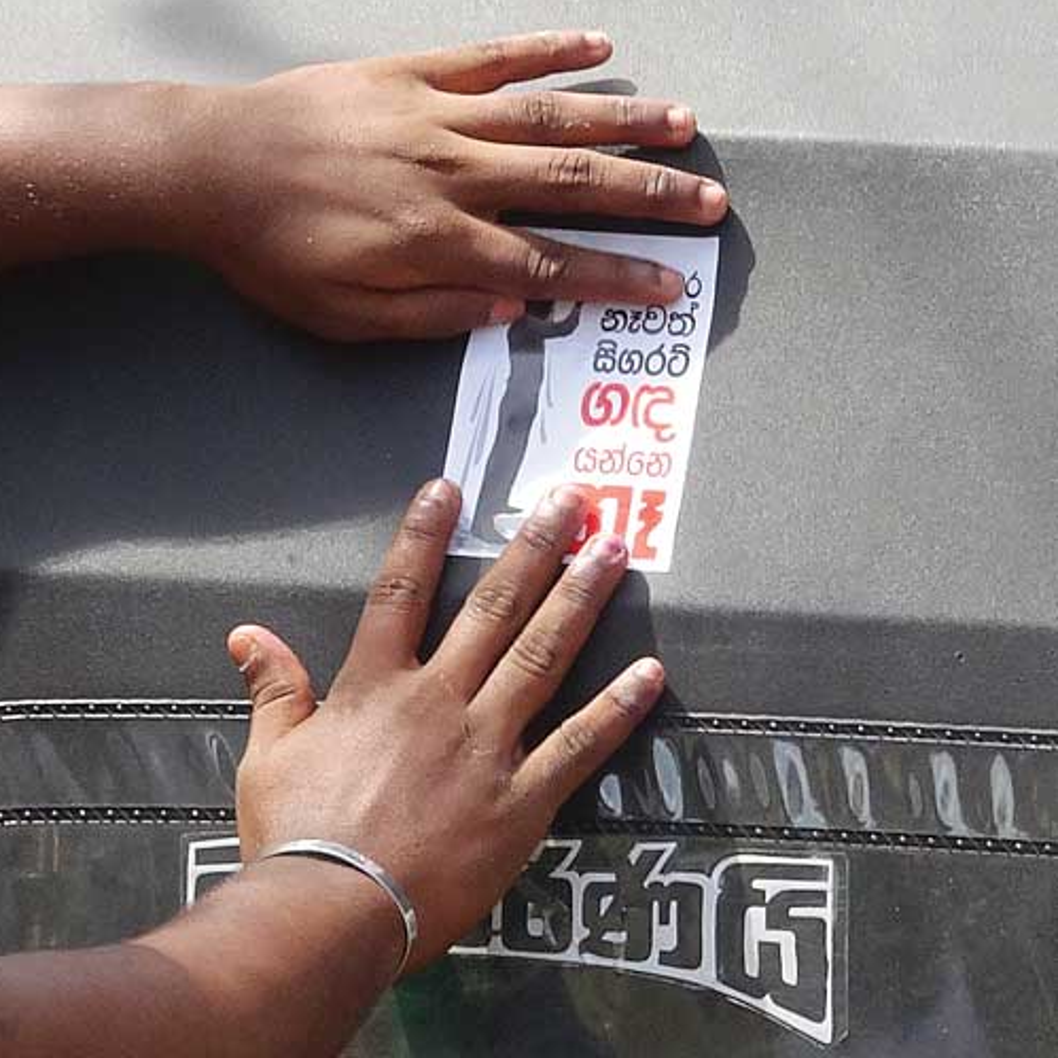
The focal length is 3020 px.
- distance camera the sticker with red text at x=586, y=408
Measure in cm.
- 111.4 centimeters
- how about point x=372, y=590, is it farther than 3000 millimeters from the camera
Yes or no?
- no
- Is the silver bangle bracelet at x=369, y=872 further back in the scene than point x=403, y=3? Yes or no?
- no
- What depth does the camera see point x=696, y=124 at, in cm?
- 114.0 centimeters
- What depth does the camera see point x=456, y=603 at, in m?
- 1.096 meters
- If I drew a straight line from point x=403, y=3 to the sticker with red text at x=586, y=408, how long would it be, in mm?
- 198 millimeters
